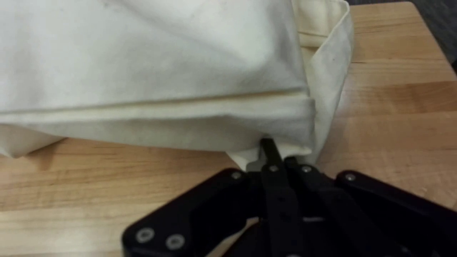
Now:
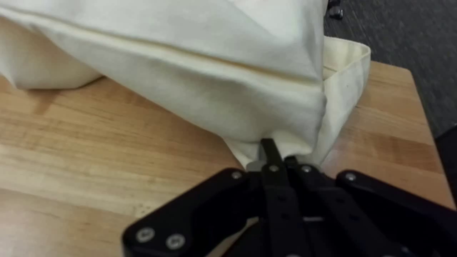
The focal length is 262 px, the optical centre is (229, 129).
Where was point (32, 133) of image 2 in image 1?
[45, 191]
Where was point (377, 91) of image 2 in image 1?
[380, 37]
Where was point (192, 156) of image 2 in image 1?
[205, 169]
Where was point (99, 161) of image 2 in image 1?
[115, 201]
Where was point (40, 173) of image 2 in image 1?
[64, 229]
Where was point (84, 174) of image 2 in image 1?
[105, 218]
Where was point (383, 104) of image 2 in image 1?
[390, 50]
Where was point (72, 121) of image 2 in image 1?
[79, 167]
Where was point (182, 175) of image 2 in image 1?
hidden
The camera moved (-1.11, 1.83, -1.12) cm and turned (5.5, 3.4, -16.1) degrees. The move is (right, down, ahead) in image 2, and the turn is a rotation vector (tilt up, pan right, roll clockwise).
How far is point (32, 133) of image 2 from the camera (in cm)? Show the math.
Match in image 1: (45, 191)
Lens distortion: small
With the camera's turn undone = (45, 191) rotated by (-5.5, -3.4, 16.1) degrees = (3, 161)
Shift in x = 3 - 32 = -29 px
Pixels from centre = 3 - 229 = -226 px
Depth = (focal length · move right - pixels from centre · move ahead) / shift = (262 · (-1.11) - (-226) · (-1.12)) / (-29) = (-290.82 - 253.12) / (-29) = -543.94 / (-29) = 18.8 cm
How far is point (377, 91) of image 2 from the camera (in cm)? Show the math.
Match in image 1: (380, 37)
Lens distortion: small
With the camera's turn undone = (380, 37) rotated by (-5.5, -3.4, 16.1) degrees = (372, 107)
Shift in y = 107 - 91 = 16 px
Pixels from centre = 107 - 129 = -22 px
Depth = (focal length · move down - pixels from centre · move ahead) / shift = (262 · 1.83 - (-22) · (-1.12)) / 16 = (479.46 - 24.64) / 16 = 454.82 / 16 = 28.4 cm
